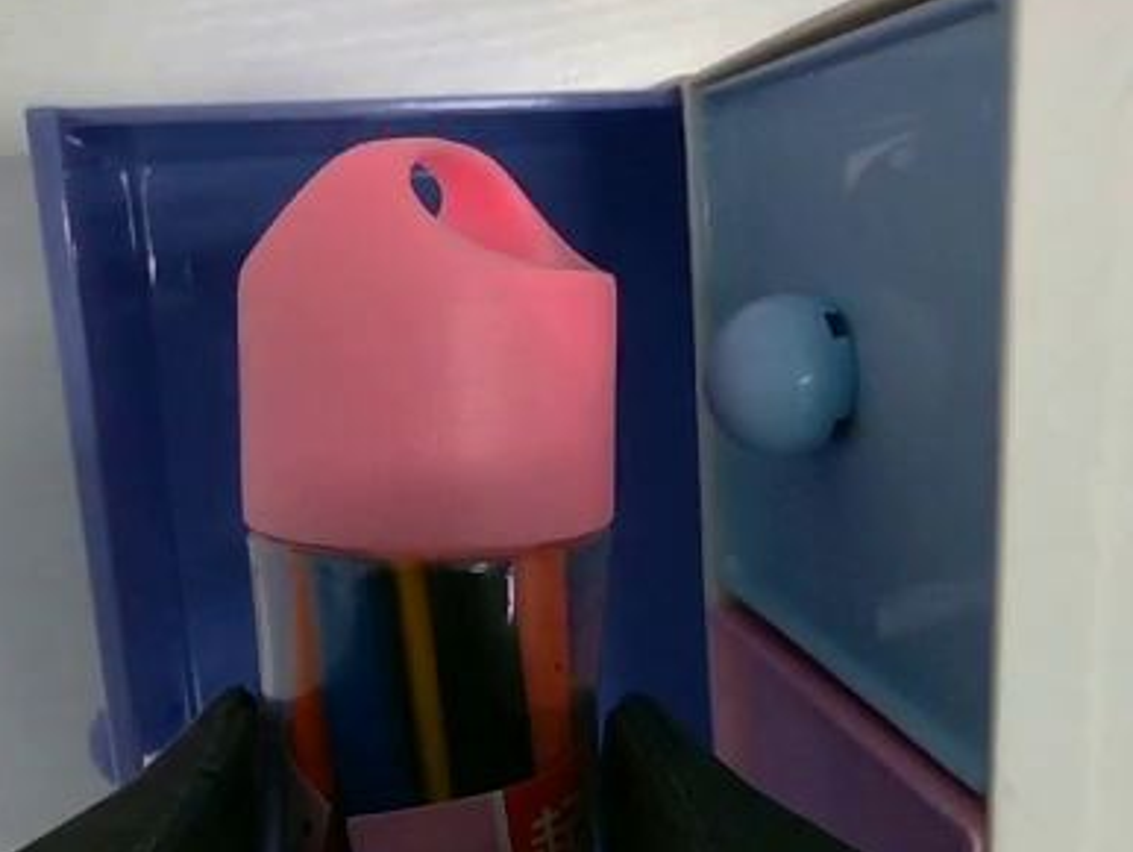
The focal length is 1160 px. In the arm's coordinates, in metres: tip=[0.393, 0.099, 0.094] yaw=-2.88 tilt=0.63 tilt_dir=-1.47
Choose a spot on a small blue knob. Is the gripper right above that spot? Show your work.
Small blue knob: at (779, 368)
Spot straight below the gripper: (437, 714)
Error right in the picture ≈ 0.042 m
Error up in the picture ≈ 0.044 m
Picture right, in the arm's axes = (cos(yaw), sin(yaw)) = (cos(-2.88), sin(-2.88)) = (-0.966, -0.259)
Picture up, in the arm's axes = (-sin(yaw), cos(yaw)) = (0.259, -0.966)
Move = error right · picture right + error up · picture up = 0.042 · (-0.966, -0.259) + 0.044 · (0.259, -0.966) = (-0.029, -0.053) m
Target = tip + move = (0.393, 0.099) + (-0.029, -0.053) = (0.364, 0.046) m
Length of the move = √((-0.029)² + (-0.053)²) = 0.060 m
Lined up (within 0.02 m)? 0.060 ≥ 0.02, so no
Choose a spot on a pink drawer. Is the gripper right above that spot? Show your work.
Pink drawer: at (793, 730)
Spot straight below the gripper: (437, 714)
Error right in the picture ≈ 0.053 m
Error up in the picture ≈ -0.009 m
Picture right, in the arm's axes = (cos(yaw), sin(yaw)) = (cos(-2.88), sin(-2.88)) = (-0.966, -0.259)
Picture up, in the arm's axes = (-sin(yaw), cos(yaw)) = (0.259, -0.966)
Move = error right · picture right + error up · picture up = 0.053 · (-0.966, -0.259) + (-0.009) · (0.259, -0.966) = (-0.054, -0.005) m
Target = tip + move = (0.393, 0.099) + (-0.054, -0.005) = (0.339, 0.094) m
Length of the move = √((-0.054)² + (-0.005)²) = 0.054 m
Lined up (within 0.02 m)? 0.054 ≥ 0.02, so no
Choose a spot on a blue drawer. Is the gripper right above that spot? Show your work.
Blue drawer: at (890, 215)
Spot straight below the gripper: (437, 714)
Error right in the picture ≈ 0.045 m
Error up in the picture ≈ 0.061 m
Picture right, in the arm's axes = (cos(yaw), sin(yaw)) = (cos(-2.88), sin(-2.88)) = (-0.966, -0.259)
Picture up, in the arm's axes = (-sin(yaw), cos(yaw)) = (0.259, -0.966)
Move = error right · picture right + error up · picture up = 0.045 · (-0.966, -0.259) + 0.061 · (0.259, -0.966) = (-0.028, -0.071) m
Target = tip + move = (0.393, 0.099) + (-0.028, -0.071) = (0.365, 0.028) m
Length of the move = √((-0.028)² + (-0.071)²) = 0.076 m
Lined up (within 0.02 m)? 0.076 ≥ 0.02, so no
